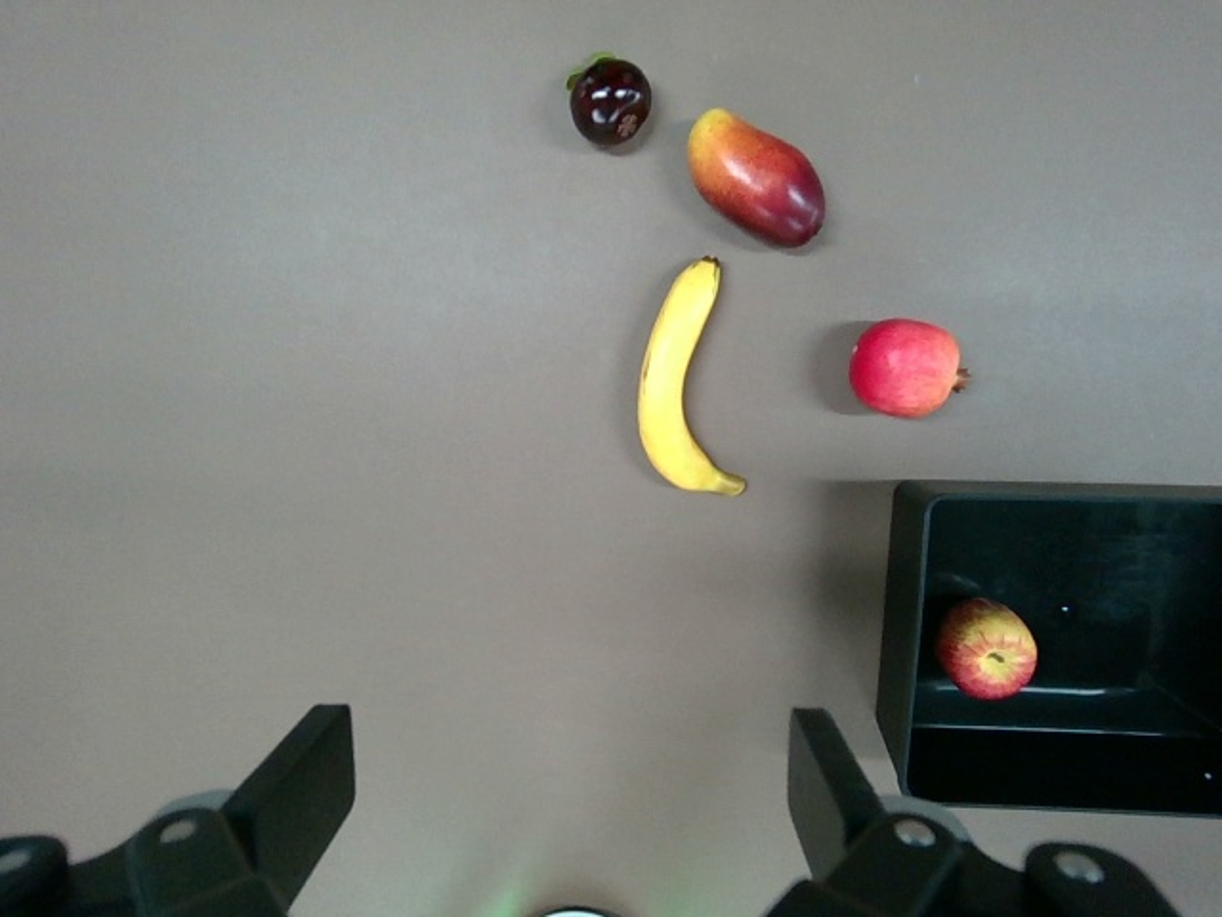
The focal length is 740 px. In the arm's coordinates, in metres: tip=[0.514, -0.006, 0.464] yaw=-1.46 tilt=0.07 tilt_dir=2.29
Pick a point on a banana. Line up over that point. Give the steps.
Banana: pixel (669, 440)
Going straight down, the gripper lands at: (638, 468)
Offset right in the picture ≈ 0.026 m
Offset up in the picture ≈ 0.027 m
Picture right, in the arm's axes = (cos(yaw), sin(yaw)) = (cos(-1.46), sin(-1.46)) = (0.111, -0.994)
Picture up, in the arm's axes = (-sin(yaw), cos(yaw)) = (0.994, 0.111)
Move = offset right × picture right + offset up × picture up = 0.026 × (0.111, -0.994) + 0.027 × (0.994, 0.111) = (0.030, -0.023) m
Goal = tip + move = (0.514, -0.006) + (0.030, -0.023) = (0.544, -0.029) m
Length of the move = √(0.030² + (-0.023)²) = 0.038 m
Lined up before the move (within 0.02 m)? 0.038 ≥ 0.02, so no
